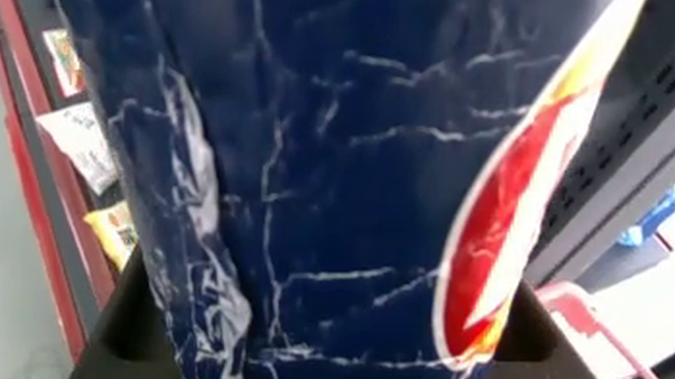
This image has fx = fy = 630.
Operator: In terms of distance to the camera, which is greater: the point at 583,225 or the point at 55,113?
Robot: point at 55,113
Operator: Could you estimate how far the point at 600,233 is from the camera? Answer in cm. Digits only.
Robot: 50.4
Operator: For the point at 617,147 and the point at 29,8, which is farther from the camera?
Robot: point at 29,8
Operator: Which would the camera see as farther away: the point at 656,159 or the point at 22,35?
Robot: point at 22,35
Operator: The point at 55,113 to the point at 617,147, how far? Answer in cm. Digits only.
Robot: 56.9
Operator: What's the 3D distance the point at 29,8 to the point at 600,233? Answer in cm. Digits only.
Robot: 73.5
